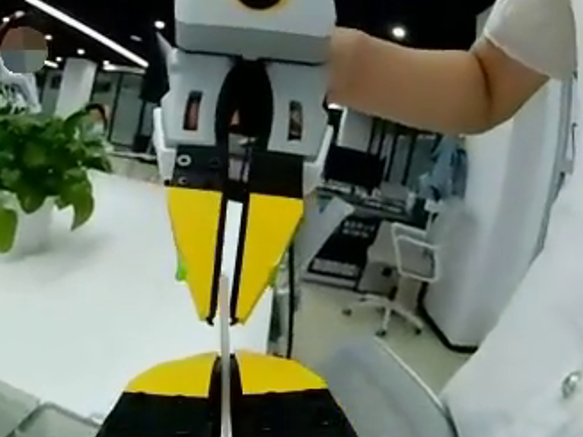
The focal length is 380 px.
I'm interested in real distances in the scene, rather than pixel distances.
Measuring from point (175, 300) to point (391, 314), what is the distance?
250.8cm

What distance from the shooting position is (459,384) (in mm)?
237

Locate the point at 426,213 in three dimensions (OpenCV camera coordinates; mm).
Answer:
(1083, -27, 2861)

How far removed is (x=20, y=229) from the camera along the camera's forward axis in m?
0.568

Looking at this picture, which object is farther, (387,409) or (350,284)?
(350,284)

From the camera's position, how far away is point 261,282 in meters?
0.126

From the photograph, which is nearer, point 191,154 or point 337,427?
point 337,427

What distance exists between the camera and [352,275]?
125.14 inches

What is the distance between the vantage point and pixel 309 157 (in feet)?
0.514

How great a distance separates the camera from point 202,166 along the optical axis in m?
0.142

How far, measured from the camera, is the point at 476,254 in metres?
2.316

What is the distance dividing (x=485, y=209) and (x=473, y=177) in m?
0.306

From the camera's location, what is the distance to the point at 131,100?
4600 mm

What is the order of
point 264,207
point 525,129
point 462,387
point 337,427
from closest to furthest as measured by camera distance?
point 337,427 < point 264,207 < point 462,387 < point 525,129

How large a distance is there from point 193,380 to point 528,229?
2352 millimetres

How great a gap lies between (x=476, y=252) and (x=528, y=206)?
1.617ft

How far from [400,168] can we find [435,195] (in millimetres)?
2174

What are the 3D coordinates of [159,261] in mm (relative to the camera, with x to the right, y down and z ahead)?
(-293, 99, 805)

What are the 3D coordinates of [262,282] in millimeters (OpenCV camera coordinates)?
(-9, 22, 126)

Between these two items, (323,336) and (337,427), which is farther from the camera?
(323,336)

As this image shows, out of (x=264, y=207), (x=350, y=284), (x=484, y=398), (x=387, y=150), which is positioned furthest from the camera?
(x=387, y=150)

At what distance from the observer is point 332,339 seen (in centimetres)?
223.0

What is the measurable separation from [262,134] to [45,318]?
46.8 cm
